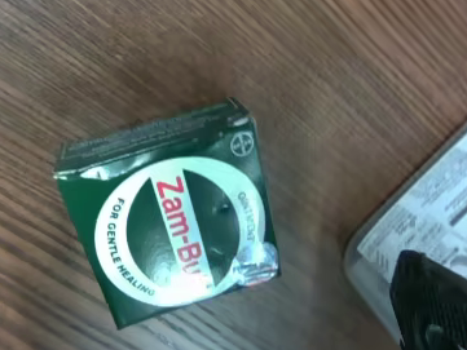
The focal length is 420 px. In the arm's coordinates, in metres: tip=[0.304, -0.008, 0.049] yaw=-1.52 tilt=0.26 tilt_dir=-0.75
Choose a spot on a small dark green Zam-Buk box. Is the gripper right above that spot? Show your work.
Small dark green Zam-Buk box: at (163, 187)
Spot straight below the gripper: (168, 202)
Offset right in the image ≈ -0.001 m
Offset up in the image ≈ 0.004 m
Image right, in the arm's axes = (cos(yaw), sin(yaw)) = (cos(-1.52), sin(-1.52)) = (0.051, -0.999)
Image up, in the arm's axes = (-sin(yaw), cos(yaw)) = (0.999, 0.051)
Move = offset right × image right + offset up × image up = -0.001 × (0.051, -0.999) + 0.004 × (0.999, 0.051) = (0.004, 0.001) m
New position = tip + move = (0.304, -0.008) + (0.004, 0.001) = (0.308, -0.007) m
Length of the move = √(0.004² + 0.001²) = 0.004 m
Lined up (within 0.02 m)? 0.004 < 0.02, so yes
